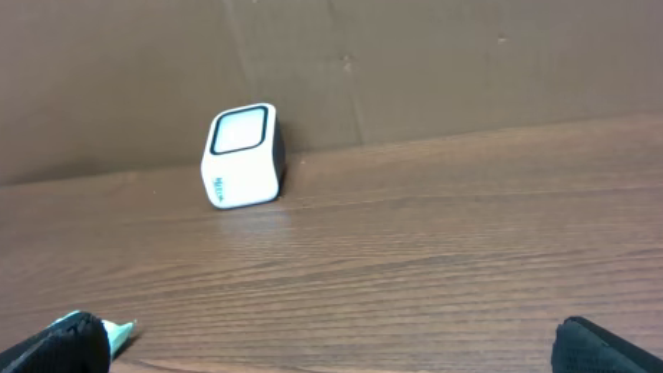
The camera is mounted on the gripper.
In this picture, how far from the camera is the spot at (x=436, y=332)?

332 mm

Depth estimate for the spot at (x=210, y=233), please.

534 mm

Which of the spot at (x=48, y=177) and the spot at (x=627, y=210) is at the front, depth-wise?

the spot at (x=627, y=210)

Can you tell me whether the spot at (x=124, y=177) or the spot at (x=365, y=138) is closer to the camera?

the spot at (x=365, y=138)

How far away does the spot at (x=293, y=33) sit from the point where this was shot?

604 mm

